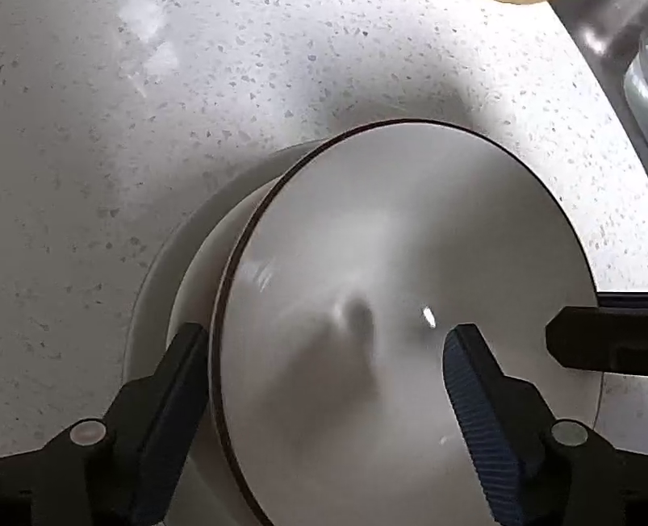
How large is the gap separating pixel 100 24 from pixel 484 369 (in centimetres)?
24.4

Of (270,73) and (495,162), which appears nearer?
(495,162)

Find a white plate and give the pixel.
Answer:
(156, 289)

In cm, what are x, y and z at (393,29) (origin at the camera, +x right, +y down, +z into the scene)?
(4.3, -14.1, 27.2)

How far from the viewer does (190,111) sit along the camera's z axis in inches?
8.63

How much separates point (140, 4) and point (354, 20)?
126 mm

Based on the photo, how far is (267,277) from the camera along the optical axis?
0.129 metres

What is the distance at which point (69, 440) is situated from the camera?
0.070 m

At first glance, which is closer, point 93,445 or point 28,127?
point 93,445

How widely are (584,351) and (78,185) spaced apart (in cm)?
20.9

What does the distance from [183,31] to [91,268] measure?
0.439ft

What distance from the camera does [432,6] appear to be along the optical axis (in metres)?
0.289

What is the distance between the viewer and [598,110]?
1.018 ft

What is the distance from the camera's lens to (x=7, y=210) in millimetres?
183

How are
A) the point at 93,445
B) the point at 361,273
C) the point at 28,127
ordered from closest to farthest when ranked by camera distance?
the point at 93,445
the point at 361,273
the point at 28,127

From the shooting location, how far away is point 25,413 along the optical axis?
0.541 ft

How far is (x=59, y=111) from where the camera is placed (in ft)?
0.657

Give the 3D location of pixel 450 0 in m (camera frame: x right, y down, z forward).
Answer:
(0.089, -0.180, 0.297)
